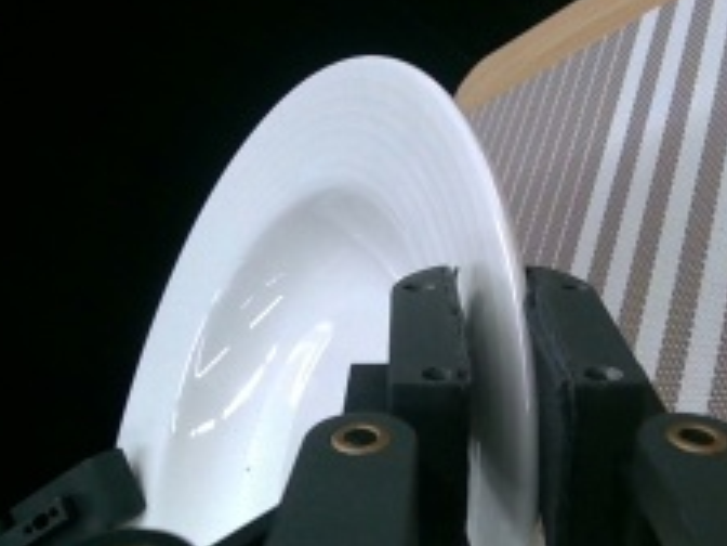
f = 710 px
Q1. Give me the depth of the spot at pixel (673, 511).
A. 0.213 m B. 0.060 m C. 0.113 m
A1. B

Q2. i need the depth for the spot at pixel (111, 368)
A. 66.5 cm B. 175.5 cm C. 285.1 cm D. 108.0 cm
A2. D

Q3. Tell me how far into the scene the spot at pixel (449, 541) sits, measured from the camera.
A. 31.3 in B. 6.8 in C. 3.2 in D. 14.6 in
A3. C

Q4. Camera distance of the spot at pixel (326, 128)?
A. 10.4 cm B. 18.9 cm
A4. B

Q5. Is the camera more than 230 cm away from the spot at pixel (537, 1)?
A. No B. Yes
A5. A

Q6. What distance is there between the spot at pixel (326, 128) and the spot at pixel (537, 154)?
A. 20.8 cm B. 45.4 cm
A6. A

